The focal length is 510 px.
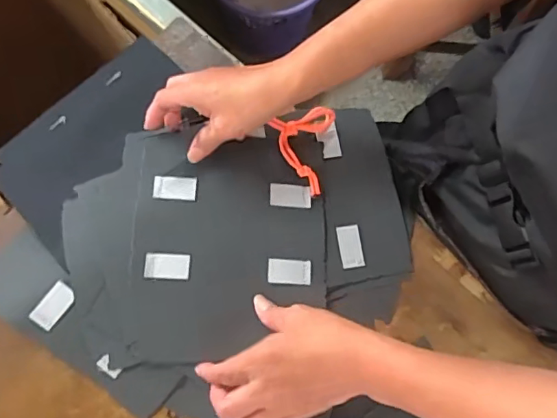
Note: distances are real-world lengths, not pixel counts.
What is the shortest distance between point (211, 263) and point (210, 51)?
216mm

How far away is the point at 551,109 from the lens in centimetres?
24.1

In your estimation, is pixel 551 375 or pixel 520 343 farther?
pixel 520 343

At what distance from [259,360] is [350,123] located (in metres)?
0.24

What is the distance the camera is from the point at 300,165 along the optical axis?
469 mm

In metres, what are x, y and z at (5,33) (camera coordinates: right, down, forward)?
(-0.493, -0.318, 0.906)

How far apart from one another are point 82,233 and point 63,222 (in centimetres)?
2.3

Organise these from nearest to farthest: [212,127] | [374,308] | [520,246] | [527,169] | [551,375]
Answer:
[527,169] < [551,375] < [520,246] < [212,127] < [374,308]

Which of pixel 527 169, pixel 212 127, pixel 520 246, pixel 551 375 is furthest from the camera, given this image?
pixel 212 127

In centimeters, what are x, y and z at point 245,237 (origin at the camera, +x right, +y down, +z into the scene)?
(-2.9, 2.4, 45.5)

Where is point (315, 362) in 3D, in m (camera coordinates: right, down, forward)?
(0.026, 0.107, 0.372)

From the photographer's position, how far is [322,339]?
379 mm

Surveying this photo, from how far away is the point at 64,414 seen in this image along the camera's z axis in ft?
1.46

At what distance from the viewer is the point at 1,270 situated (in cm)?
45.2

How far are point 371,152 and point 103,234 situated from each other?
0.26 meters

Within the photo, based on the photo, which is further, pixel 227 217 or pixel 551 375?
pixel 227 217

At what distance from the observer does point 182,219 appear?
453 mm

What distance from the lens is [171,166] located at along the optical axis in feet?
1.51

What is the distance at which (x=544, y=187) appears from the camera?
0.835 feet

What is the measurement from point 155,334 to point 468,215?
277mm

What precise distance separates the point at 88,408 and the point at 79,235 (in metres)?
0.14

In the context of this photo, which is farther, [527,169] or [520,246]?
[520,246]

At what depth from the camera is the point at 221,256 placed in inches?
17.82
